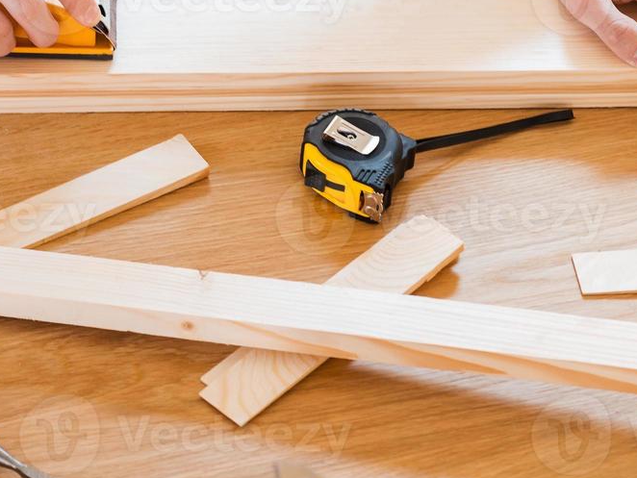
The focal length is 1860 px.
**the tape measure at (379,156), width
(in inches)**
3 inches

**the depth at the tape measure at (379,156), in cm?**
Close to 117 centimeters.

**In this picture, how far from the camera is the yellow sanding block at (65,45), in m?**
About 1.24 meters.

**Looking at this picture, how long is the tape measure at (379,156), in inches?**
Around 7 inches long.

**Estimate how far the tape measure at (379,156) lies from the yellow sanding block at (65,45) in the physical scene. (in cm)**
It's about 22 centimeters.

